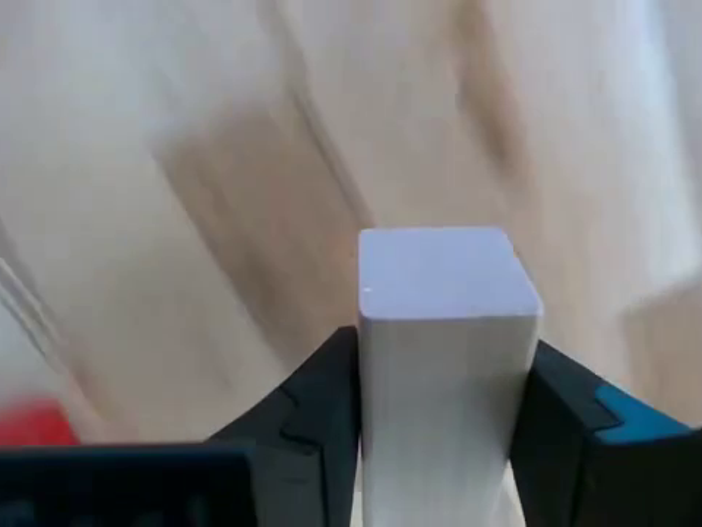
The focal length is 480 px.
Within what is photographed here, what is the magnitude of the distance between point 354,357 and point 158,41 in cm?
8.6

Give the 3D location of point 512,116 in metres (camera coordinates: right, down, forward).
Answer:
(0.044, -0.040, 0.127)

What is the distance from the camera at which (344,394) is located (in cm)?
7.9

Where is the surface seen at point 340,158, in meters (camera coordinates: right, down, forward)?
(-0.003, -0.027, 0.126)

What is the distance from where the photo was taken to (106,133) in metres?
0.118

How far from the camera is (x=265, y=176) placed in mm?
125

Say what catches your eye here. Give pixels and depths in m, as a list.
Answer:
- tan block [445, 365]: 0.075 m

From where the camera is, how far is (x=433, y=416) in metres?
0.081

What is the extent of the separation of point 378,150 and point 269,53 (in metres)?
0.035

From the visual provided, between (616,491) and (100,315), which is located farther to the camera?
(100,315)

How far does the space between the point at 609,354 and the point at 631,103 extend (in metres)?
0.080

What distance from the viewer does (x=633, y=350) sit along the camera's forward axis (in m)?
0.155

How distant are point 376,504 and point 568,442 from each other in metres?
0.046

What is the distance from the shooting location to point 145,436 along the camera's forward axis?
0.466 feet

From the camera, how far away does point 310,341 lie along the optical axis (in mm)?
140

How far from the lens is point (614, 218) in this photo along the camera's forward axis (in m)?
0.140

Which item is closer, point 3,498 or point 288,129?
point 3,498

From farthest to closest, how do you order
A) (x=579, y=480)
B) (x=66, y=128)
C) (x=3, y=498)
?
(x=66, y=128) > (x=579, y=480) > (x=3, y=498)
